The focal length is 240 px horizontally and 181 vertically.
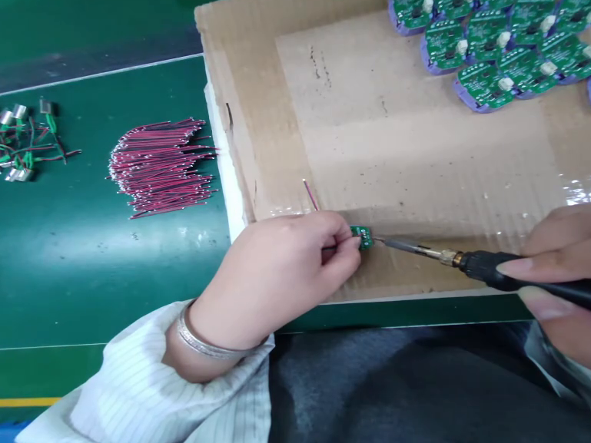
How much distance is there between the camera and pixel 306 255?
132 millimetres

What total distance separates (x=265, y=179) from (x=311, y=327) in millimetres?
183

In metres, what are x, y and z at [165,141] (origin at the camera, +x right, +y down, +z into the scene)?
(-0.116, -0.096, 0.222)

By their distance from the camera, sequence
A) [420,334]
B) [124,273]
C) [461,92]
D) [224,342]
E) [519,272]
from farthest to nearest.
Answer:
[124,273]
[420,334]
[461,92]
[224,342]
[519,272]

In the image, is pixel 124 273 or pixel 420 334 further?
pixel 124 273

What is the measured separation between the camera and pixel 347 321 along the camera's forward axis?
21.3 centimetres

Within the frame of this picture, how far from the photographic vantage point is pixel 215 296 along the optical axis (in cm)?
14.4

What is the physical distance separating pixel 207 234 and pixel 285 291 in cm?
13.5

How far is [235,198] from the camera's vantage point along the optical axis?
0.733 feet

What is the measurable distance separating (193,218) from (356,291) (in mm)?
175

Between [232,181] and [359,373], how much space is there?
222mm

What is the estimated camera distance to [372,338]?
0.193 meters

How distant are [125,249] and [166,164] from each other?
12.2 cm

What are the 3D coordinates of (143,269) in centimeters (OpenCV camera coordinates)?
(-15.0, 6.3, 25.0)

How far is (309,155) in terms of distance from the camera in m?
0.207

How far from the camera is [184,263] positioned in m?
0.241

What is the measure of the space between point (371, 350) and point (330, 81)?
0.973 ft

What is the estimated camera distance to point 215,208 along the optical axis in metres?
0.233

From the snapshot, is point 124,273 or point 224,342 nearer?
point 224,342

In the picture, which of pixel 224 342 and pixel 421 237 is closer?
pixel 224 342

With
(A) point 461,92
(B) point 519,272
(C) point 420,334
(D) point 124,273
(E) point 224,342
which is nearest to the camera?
(B) point 519,272

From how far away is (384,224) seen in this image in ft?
0.649

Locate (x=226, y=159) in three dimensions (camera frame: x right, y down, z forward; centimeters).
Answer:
(-6.4, -7.6, 22.5)
